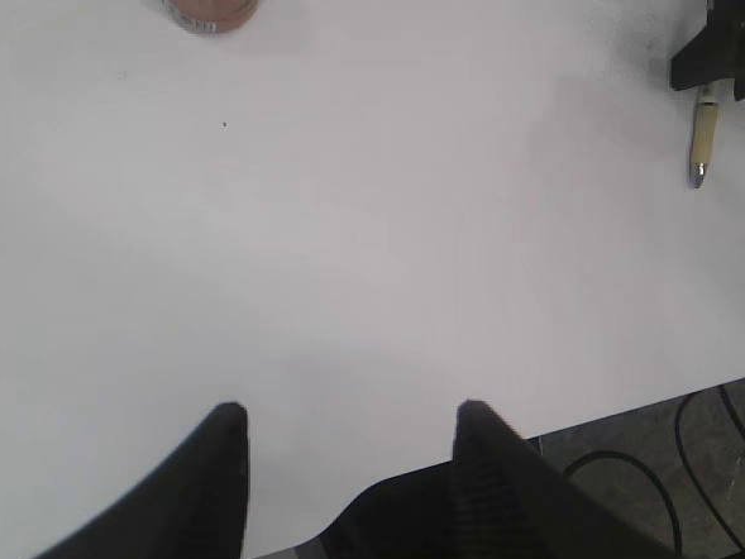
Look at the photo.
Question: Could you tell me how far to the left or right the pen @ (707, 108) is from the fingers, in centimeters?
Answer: 23.4 centimeters to the right

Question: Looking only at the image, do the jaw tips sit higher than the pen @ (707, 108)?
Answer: no

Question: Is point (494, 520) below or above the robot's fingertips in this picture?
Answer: below

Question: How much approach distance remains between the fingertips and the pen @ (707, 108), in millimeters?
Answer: 323 millimeters

